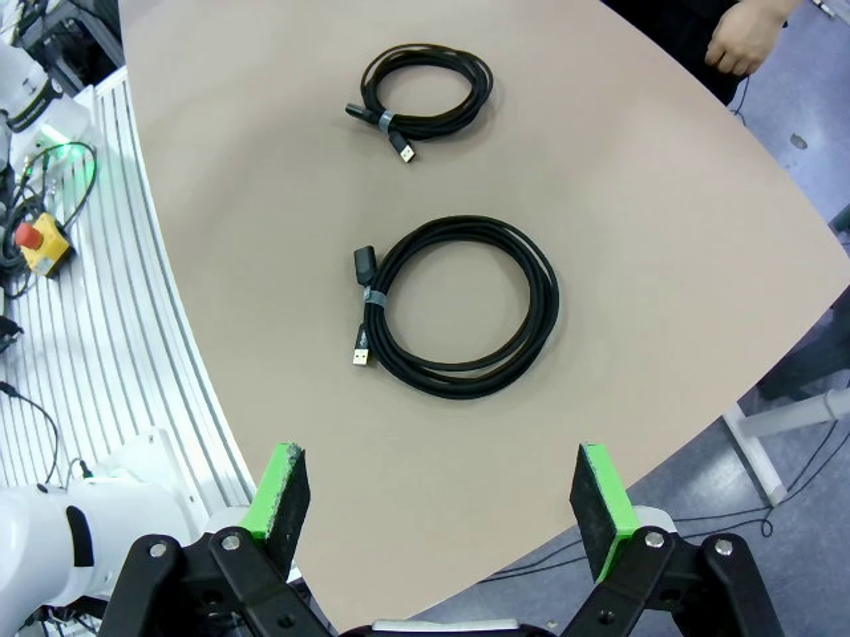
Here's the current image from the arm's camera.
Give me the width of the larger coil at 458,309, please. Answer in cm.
14.4 centimeters
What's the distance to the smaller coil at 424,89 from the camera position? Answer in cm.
46.1 centimeters
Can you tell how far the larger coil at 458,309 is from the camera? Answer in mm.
387 millimeters
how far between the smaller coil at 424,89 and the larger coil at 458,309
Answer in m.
0.249 meters
